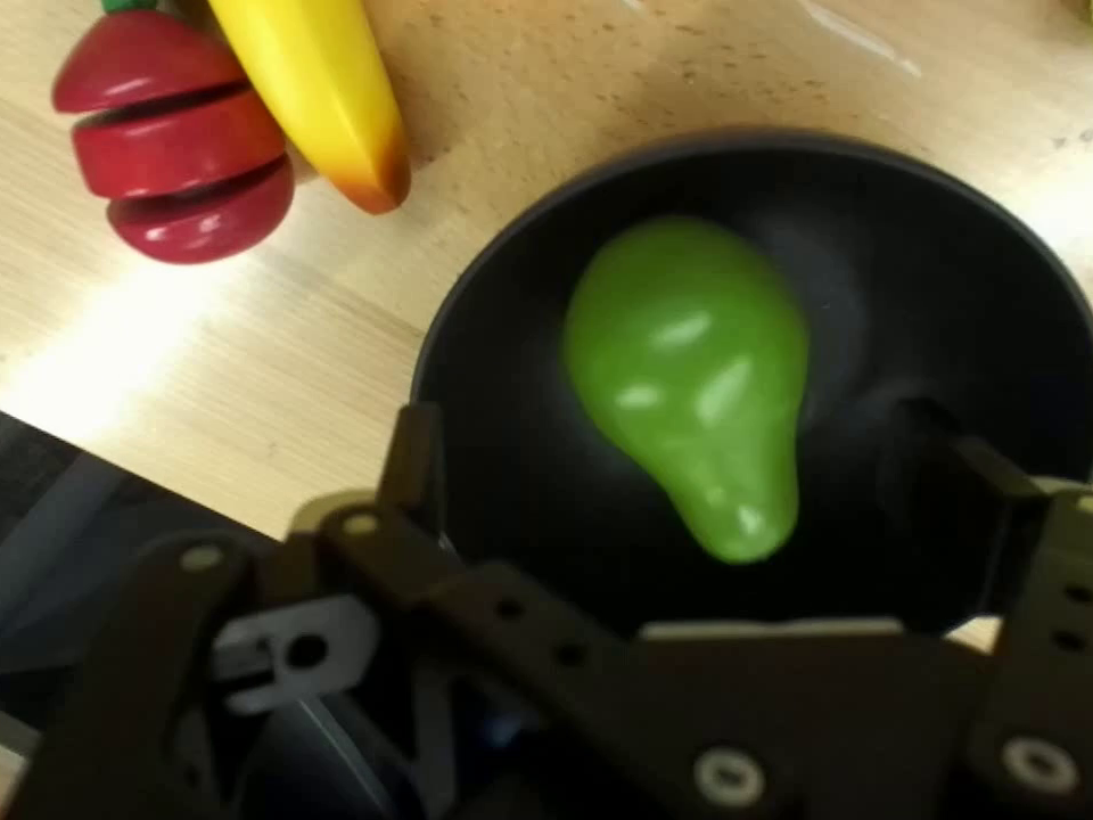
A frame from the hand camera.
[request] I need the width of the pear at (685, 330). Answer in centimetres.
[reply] 6
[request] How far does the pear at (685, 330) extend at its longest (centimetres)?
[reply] 8
